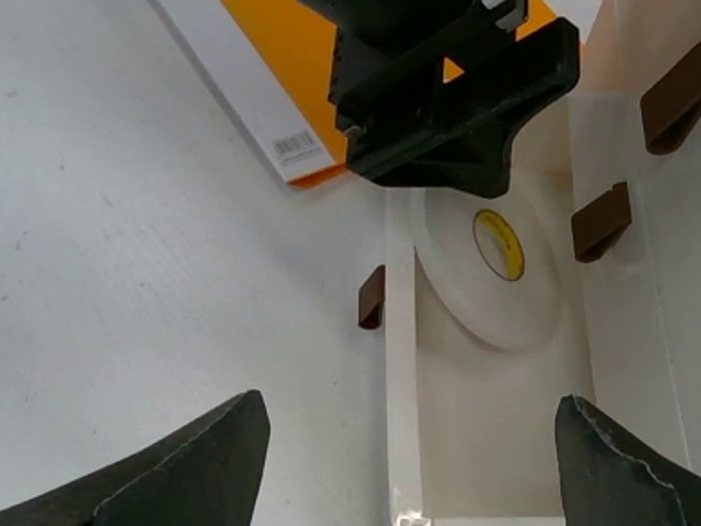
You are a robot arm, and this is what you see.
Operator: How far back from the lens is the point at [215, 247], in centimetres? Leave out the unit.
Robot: 42.6
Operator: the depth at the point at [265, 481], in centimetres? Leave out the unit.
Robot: 35.9
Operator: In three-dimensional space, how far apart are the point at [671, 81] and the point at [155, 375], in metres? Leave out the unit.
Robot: 0.289
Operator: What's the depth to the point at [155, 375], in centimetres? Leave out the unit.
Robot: 38.7
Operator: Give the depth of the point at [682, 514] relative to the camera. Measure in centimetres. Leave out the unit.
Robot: 7.7
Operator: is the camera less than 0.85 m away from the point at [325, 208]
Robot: yes
